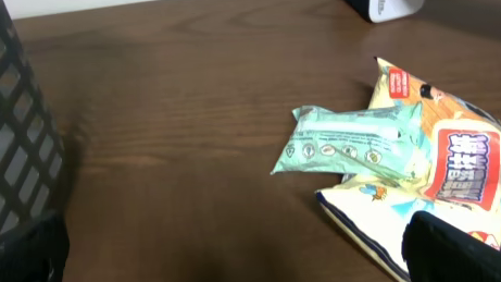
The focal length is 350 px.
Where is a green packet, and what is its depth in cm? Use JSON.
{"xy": [362, 143], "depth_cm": 28.3}
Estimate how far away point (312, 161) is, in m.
0.30
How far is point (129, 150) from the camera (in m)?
0.36
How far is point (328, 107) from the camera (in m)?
0.38
